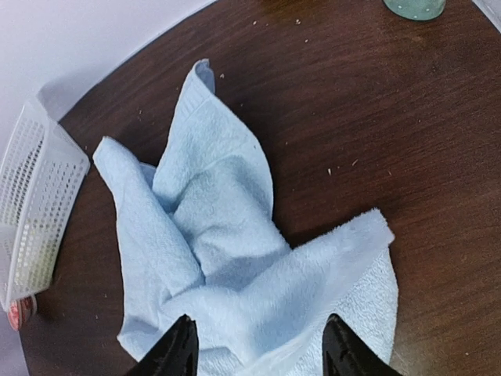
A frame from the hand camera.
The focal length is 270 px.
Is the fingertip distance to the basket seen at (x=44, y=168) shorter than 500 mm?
yes
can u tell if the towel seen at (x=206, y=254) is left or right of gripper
Going by the photo, left.
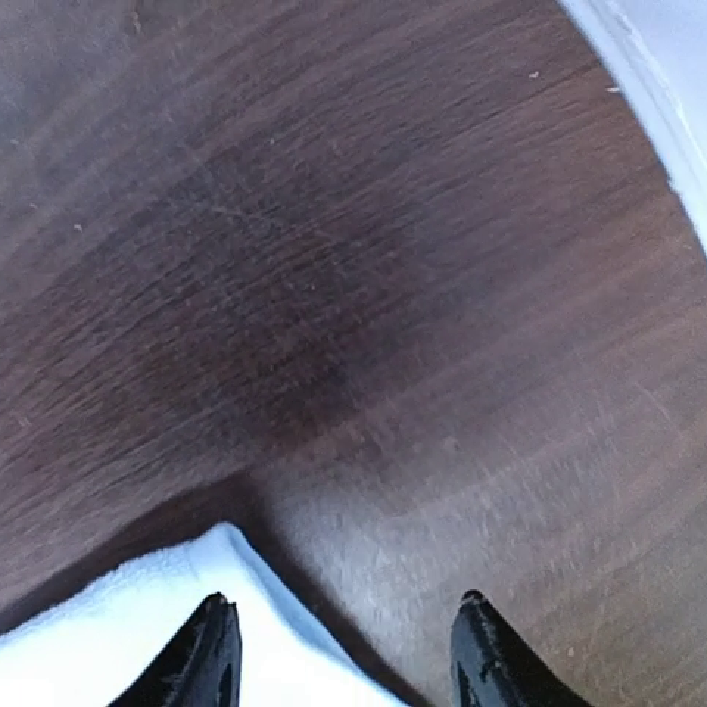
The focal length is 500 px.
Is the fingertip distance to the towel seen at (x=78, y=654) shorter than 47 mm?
no
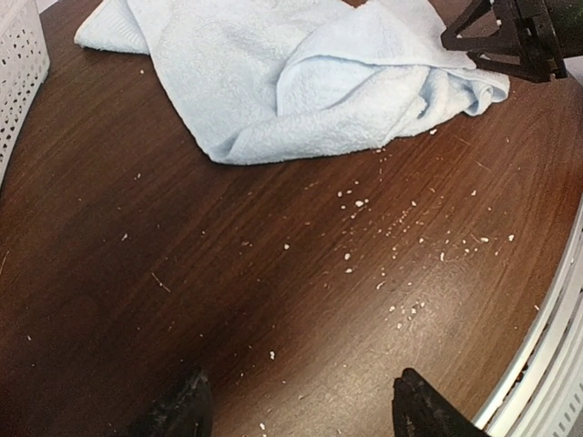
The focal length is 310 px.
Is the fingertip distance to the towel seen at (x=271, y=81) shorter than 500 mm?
yes
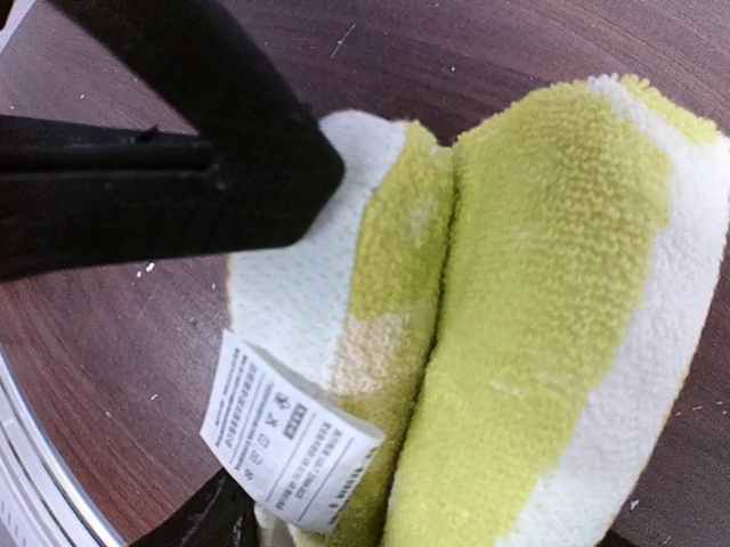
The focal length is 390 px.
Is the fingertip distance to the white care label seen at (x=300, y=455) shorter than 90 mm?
yes
